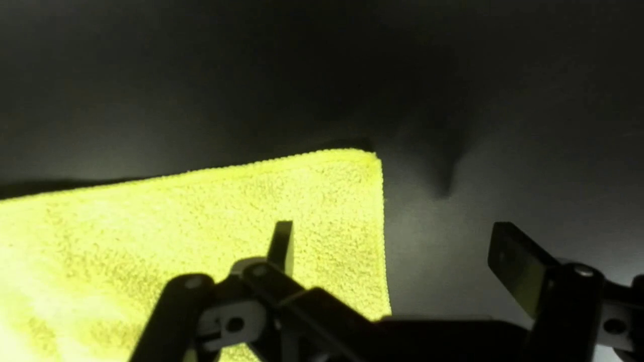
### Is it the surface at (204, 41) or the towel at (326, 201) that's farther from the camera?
towel at (326, 201)

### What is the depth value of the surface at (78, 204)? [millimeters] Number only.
167

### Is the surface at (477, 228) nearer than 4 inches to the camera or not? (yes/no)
no

